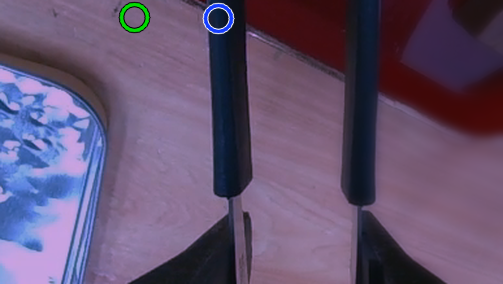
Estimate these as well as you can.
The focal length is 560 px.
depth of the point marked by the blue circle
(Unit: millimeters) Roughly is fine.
113

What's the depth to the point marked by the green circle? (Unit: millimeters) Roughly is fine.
179

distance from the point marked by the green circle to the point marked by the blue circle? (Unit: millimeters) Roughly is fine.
74

